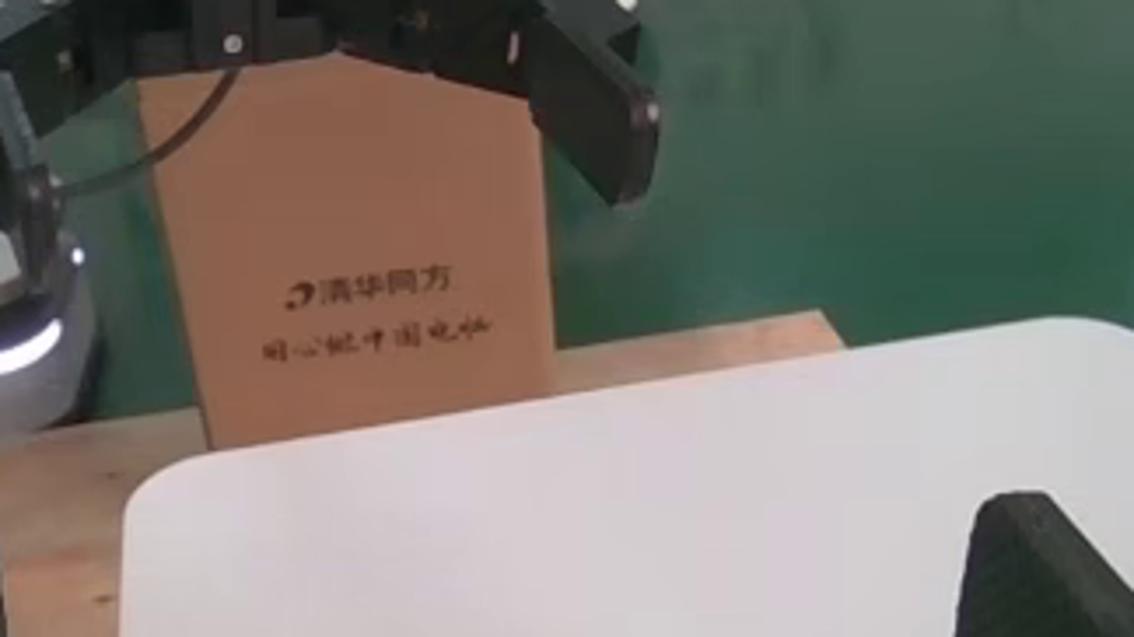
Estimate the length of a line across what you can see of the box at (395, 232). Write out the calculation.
True span ≈ 36.3 cm
Edges: (172, 269), (545, 208)
Span in the image = √((545 − 172)² + (269 − 208)²) = 378 px
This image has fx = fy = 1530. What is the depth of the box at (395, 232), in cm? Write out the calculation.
Depth = focal length × true span / span in the image = 1530 × 36.3 / 378 = 146.9 cm
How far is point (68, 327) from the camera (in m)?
2.18
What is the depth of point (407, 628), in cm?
67.1
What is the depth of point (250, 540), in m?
0.73
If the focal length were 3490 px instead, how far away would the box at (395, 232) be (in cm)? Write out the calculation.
Depth = focal length × true span / span in the image = 3490 × 36.3 / 378 = 335.2 cm
